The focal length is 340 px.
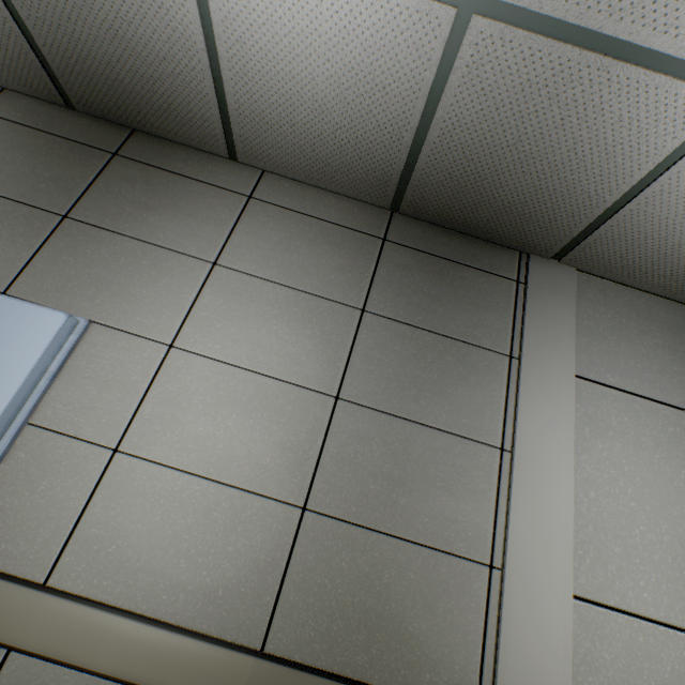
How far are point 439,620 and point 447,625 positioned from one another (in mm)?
37

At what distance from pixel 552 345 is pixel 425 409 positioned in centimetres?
81

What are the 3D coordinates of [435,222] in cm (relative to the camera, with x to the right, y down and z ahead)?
(55, -72, 204)

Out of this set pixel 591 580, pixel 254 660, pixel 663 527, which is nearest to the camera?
pixel 254 660

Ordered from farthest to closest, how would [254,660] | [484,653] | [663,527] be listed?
[663,527]
[484,653]
[254,660]

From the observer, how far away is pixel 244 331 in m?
1.67

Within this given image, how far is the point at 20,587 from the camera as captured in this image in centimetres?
118

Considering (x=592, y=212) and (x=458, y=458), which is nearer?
(x=458, y=458)

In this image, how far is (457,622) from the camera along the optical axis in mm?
1339

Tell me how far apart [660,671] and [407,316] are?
1782 mm

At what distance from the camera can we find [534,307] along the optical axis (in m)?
1.91

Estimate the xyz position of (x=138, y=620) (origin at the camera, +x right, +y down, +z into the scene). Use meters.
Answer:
(-0.71, 0.96, 1.19)

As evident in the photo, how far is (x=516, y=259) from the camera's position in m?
2.05

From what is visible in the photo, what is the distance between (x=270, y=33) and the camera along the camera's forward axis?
4.59 ft

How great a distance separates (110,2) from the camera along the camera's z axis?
1460 mm

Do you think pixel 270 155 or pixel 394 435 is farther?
pixel 270 155

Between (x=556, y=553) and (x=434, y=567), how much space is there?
1.76 feet

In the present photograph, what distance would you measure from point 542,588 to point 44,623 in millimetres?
1837

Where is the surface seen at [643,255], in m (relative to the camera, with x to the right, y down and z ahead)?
(1.62, -0.47, 1.84)

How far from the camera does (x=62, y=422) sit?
1.43m

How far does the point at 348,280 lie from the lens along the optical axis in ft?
6.08

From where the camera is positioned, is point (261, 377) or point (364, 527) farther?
point (261, 377)

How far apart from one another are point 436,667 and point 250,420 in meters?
1.18
